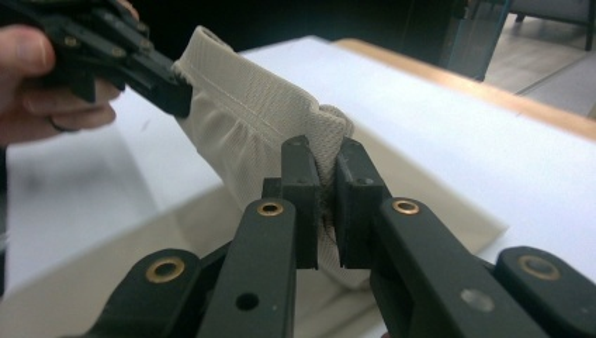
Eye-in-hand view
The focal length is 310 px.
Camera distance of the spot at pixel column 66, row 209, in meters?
around 0.257 m
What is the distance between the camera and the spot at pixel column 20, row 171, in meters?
around 0.297 m
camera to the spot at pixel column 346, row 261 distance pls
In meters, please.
around 0.084 m
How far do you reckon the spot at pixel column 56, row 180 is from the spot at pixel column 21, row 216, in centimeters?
around 4.3 cm
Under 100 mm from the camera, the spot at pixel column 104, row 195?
no
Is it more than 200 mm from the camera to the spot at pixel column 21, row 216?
yes
